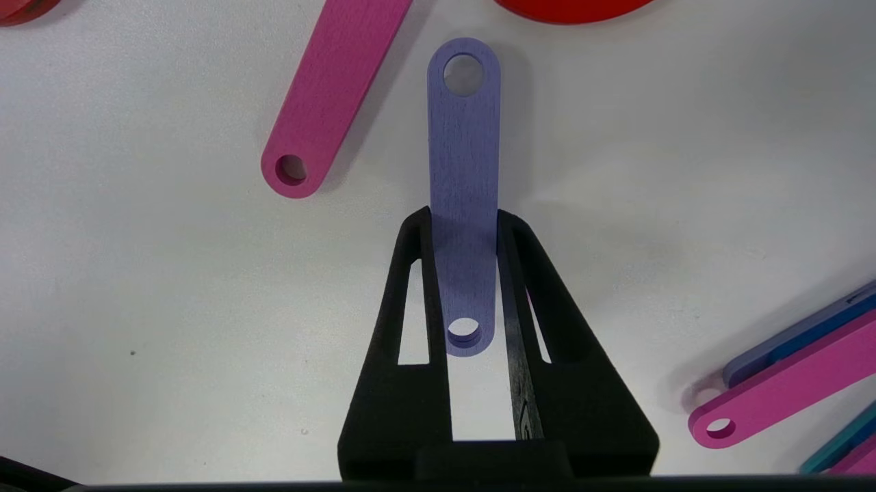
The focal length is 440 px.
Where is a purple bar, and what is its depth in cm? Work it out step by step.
Location: (462, 184)
Endpoints: (464, 37), (464, 357)
Apparent size = 357 - 37 = 320 px
Physical size ≈ 8.7 cm
Distance from the camera = focal length * physical size / apparent size = 440 * 8.7 / 320 = 12.0 cm
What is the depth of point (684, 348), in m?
0.152
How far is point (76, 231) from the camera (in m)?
0.141
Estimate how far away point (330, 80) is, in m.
0.115
